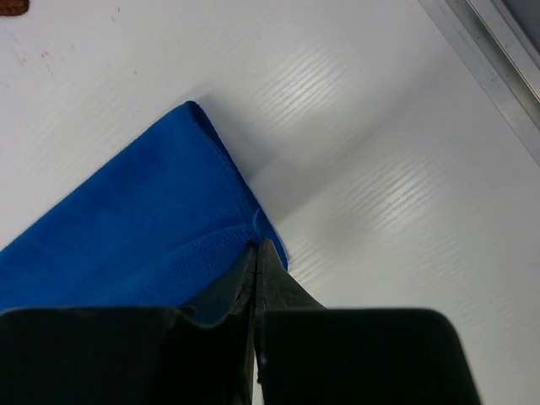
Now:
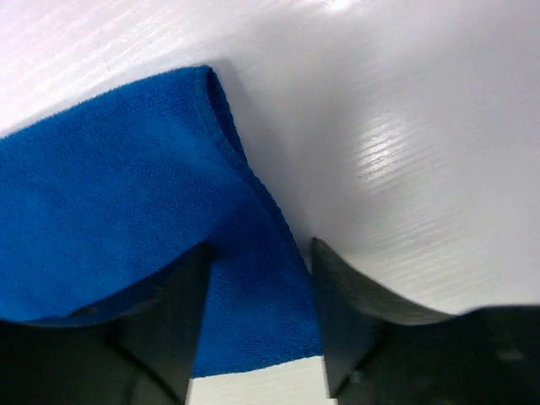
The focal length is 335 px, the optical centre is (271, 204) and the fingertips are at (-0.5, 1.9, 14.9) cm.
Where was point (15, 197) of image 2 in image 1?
[93, 219]
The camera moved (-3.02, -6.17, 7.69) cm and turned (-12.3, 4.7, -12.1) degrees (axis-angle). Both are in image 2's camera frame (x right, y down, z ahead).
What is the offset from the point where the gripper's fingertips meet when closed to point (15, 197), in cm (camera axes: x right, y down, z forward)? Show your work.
In image 1: (93, 219)
Lens distortion: small
With the camera's turn undone = (93, 219) rotated by (12.3, -4.7, 12.1) degrees = (60, 102)
Disparity in y = 102 - 197 = -95 px
Pixels from centre = 102 - 204 = -102 px
Depth = (focal length * move down - pixels from centre * move ahead) / disparity = (335 * (-6.17) - (-102) * 7.69) / (-95) = (-2066.95 - (-784.38)) / (-95) = -1282.57 / (-95) = 13.5 cm
Right of the camera: about -10.5 cm
Down from the camera: about -0.3 cm
Offset = (right, down, depth) - fingertips = (-10.5, -0.3, 13.5) - (-0.5, 1.9, 14.9) = (-10.0, -2.2, -1.4) cm
Between the fingers? no
